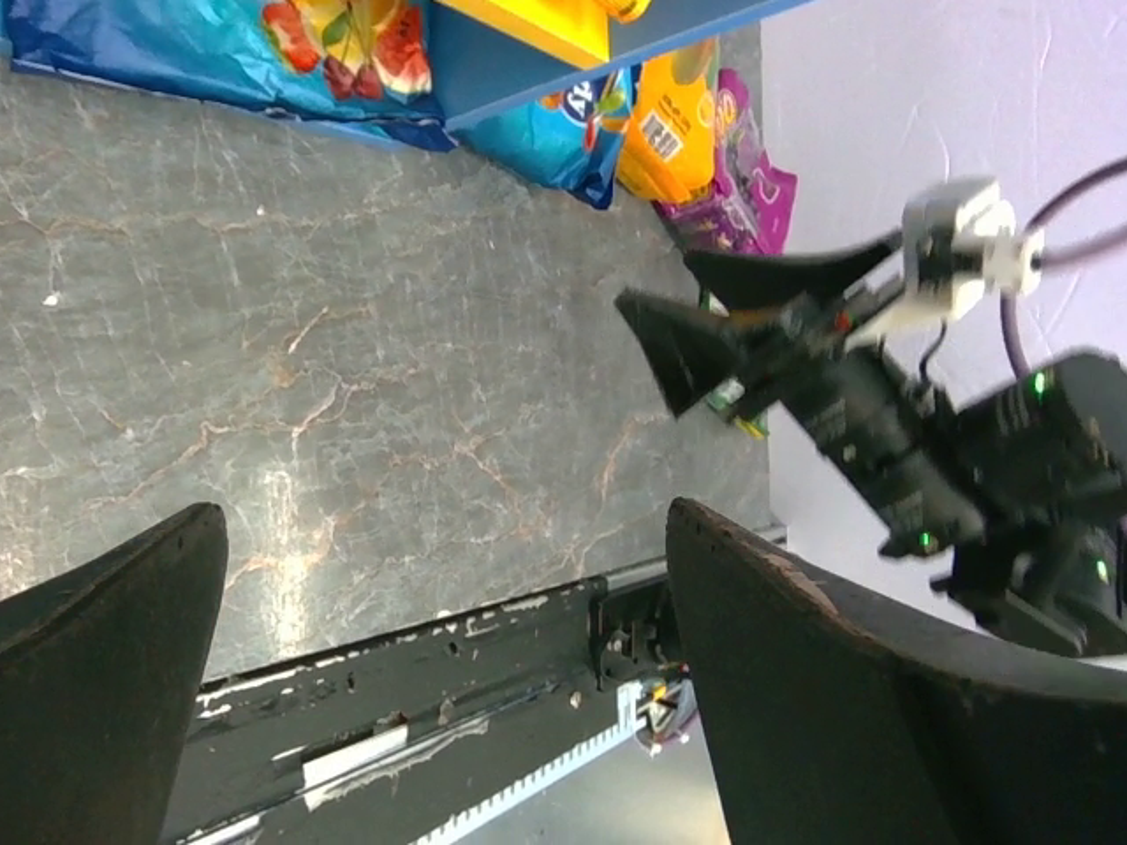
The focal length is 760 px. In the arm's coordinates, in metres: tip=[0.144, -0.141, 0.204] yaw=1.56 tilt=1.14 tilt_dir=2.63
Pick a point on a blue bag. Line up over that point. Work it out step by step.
Blue bag: pixel (307, 60)
Spot straight below the gripper: (57, 490)
Error right in the image ≈ 0.078 m
Error up in the image ≈ 0.178 m
Image right, in the arm's axes = (cos(yaw), sin(yaw)) = (cos(1.56), sin(1.56)) = (0.011, 1.000)
Image up, in the arm's axes = (-sin(yaw), cos(yaw)) = (-1.000, 0.011)
Move = error right × image right + error up × image up = 0.078 × (0.011, 1.000) + 0.178 × (-1.000, 0.011) = (-0.177, 0.080) m
Goal = tip + move = (0.144, -0.141) + (-0.177, 0.080) = (-0.033, -0.061) m
Length of the move = √((-0.177)² + 0.080²) = 0.194 m
Already lined up (within 0.02 m)? 0.194 ≥ 0.02, so no
